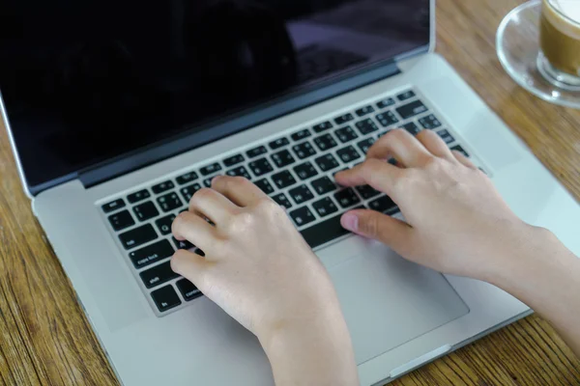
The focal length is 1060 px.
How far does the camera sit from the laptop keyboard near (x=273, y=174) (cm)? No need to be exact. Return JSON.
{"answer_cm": 81}

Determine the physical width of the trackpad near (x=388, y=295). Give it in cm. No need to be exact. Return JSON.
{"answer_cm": 10}

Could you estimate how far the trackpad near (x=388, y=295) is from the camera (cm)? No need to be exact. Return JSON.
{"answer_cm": 75}

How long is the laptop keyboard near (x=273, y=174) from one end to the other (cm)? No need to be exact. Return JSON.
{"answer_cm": 26}

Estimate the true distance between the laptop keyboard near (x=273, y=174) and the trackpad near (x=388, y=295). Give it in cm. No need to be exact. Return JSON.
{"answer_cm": 13}

